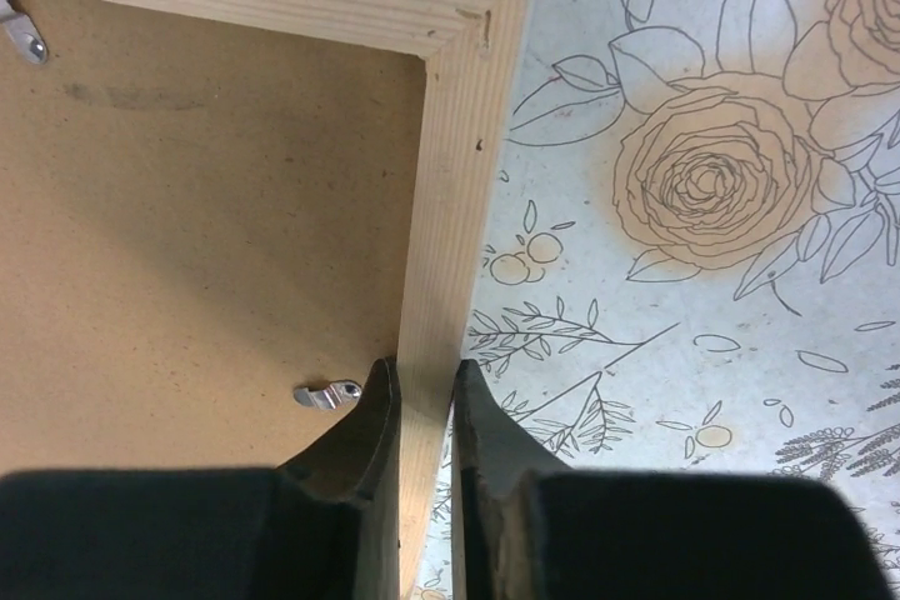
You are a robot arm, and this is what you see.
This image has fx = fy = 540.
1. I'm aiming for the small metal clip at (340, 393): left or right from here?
left
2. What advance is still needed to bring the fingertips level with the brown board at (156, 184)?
about 0.027 meters
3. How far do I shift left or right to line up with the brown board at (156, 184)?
0.068 meters left
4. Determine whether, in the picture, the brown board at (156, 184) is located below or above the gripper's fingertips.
above
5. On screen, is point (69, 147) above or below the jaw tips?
above
